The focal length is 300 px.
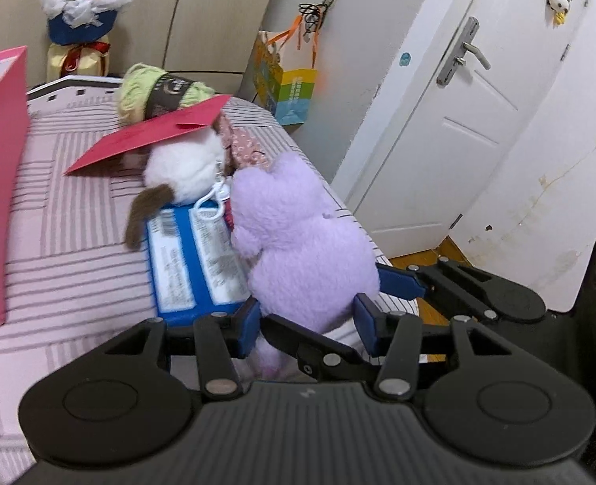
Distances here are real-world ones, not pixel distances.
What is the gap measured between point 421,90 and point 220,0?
29.15 inches

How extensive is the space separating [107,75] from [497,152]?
5.068ft

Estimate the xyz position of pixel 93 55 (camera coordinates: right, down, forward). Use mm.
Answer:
(-535, -474, 508)

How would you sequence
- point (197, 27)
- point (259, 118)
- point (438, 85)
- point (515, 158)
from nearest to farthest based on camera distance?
point (259, 118) → point (438, 85) → point (197, 27) → point (515, 158)

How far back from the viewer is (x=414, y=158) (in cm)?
84.5

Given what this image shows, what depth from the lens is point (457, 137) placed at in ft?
2.793

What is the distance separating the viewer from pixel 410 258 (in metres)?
1.454

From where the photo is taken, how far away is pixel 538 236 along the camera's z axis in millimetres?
1078

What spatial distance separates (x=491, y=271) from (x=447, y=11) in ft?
4.250

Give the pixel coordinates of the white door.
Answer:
(453,138)

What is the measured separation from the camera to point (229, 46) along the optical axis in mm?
911

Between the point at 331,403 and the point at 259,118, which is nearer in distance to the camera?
the point at 331,403

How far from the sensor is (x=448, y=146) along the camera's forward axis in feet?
2.865

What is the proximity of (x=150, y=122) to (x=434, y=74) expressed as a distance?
2.232ft

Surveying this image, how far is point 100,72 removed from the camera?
55.9 cm

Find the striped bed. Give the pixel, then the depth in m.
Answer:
[65,265], 0.179 m

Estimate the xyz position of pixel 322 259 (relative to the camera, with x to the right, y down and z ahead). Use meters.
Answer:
(0.012, 0.008, 0.151)

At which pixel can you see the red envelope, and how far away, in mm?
(152,136), 225 mm

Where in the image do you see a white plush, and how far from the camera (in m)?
(184, 170), 0.220 m

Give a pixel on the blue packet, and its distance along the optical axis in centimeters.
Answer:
[192, 265], 20.6 centimeters

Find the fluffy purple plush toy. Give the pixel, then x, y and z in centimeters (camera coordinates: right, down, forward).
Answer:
[303, 245], at (0.3, 0.2, 15.2)

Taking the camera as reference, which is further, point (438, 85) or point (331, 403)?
point (438, 85)

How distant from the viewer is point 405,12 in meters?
0.476
